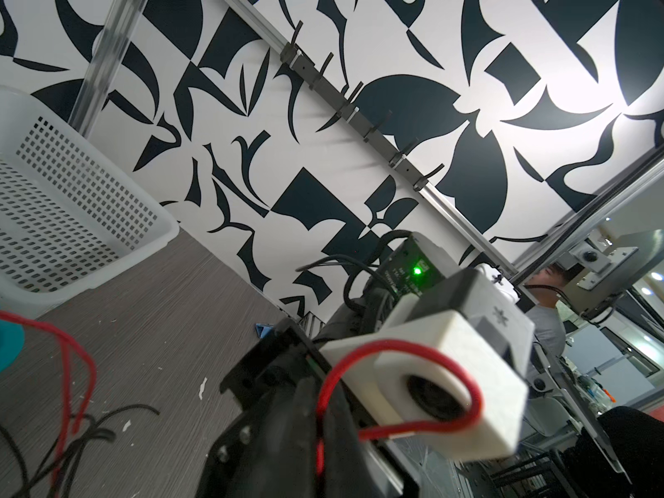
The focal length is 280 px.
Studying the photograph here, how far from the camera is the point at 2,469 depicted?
0.824 ft

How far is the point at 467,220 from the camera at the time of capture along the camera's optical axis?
2.213 ft

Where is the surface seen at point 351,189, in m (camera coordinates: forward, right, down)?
(0.667, 0.046, -0.134)

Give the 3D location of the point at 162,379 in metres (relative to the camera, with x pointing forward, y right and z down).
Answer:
(0.410, -0.258, 0.185)

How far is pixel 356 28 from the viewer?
0.545 m

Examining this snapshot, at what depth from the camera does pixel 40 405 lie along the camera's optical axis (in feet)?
0.971

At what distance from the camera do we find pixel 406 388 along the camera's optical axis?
9.4 centimetres

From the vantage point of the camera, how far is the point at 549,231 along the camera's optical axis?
2.216 feet

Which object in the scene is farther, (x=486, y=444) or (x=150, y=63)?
(x=150, y=63)

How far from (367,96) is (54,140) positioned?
585 mm

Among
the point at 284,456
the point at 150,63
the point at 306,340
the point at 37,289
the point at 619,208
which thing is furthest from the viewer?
the point at 619,208

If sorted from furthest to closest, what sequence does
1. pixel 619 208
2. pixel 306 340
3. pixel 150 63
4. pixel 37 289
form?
pixel 619 208
pixel 150 63
pixel 37 289
pixel 306 340

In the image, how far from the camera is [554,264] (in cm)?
68.2

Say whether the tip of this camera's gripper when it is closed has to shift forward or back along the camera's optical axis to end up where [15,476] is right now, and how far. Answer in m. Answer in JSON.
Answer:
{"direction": "forward", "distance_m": 0.158}

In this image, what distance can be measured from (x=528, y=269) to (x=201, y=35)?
0.880 meters

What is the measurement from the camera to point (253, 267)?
2.474 feet

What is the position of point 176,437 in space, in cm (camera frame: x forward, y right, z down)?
(37.5, -21.5, 24.2)

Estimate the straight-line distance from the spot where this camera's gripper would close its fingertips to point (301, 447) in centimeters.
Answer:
3.0

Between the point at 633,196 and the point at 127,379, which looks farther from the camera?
the point at 633,196

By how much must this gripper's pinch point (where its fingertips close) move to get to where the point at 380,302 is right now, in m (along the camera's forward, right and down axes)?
(0.088, 0.037, -0.015)

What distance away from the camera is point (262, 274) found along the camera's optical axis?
2.499 feet

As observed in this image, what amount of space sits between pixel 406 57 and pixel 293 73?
233mm

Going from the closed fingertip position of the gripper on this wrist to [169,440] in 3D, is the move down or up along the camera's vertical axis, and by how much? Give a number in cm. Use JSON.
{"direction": "down", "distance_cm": 19.4}

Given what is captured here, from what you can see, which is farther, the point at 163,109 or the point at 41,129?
the point at 163,109

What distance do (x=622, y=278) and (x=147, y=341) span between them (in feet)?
2.793

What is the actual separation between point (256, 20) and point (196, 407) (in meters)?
0.667

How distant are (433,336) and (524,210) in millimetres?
713
